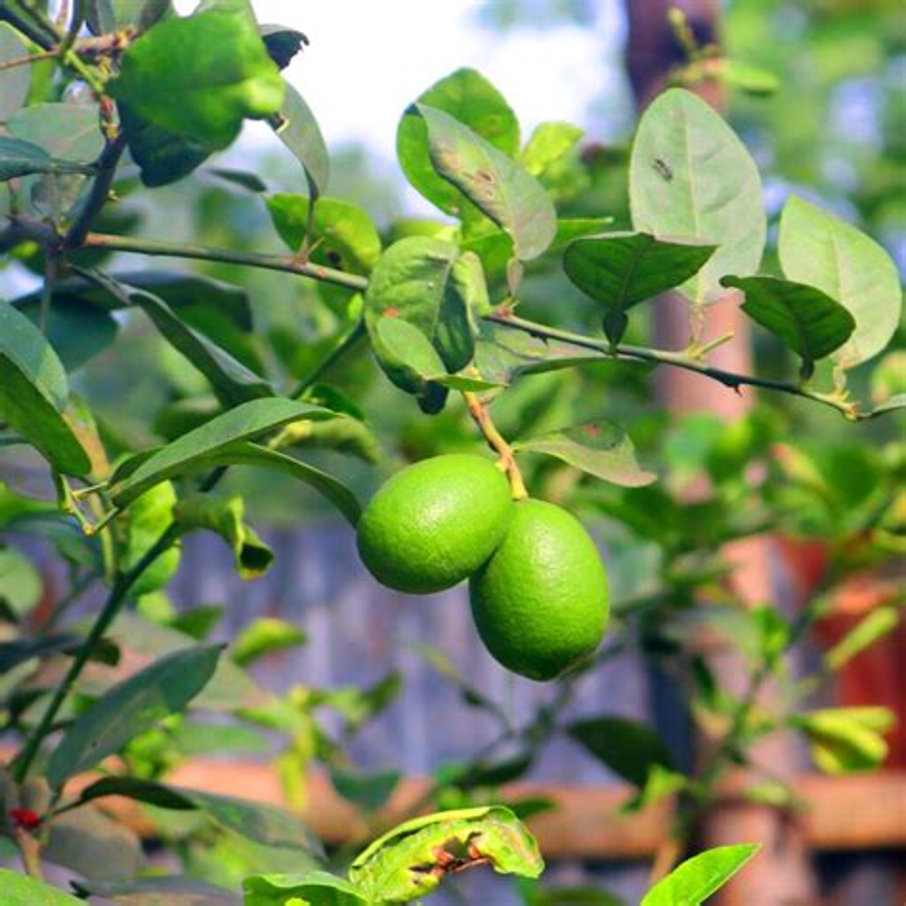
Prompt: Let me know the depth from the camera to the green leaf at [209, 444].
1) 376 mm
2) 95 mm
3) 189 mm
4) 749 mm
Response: 4

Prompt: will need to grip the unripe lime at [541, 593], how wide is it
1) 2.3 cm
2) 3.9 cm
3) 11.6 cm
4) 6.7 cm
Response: 2

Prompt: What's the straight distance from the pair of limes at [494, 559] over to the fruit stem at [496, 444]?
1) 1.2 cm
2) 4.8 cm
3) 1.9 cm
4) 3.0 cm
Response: 2

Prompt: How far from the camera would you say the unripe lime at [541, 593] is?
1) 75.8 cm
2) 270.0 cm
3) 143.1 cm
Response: 1

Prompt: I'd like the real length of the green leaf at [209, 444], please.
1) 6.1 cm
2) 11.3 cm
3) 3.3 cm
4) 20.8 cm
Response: 1

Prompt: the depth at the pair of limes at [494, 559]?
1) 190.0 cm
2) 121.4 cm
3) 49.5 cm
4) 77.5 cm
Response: 4

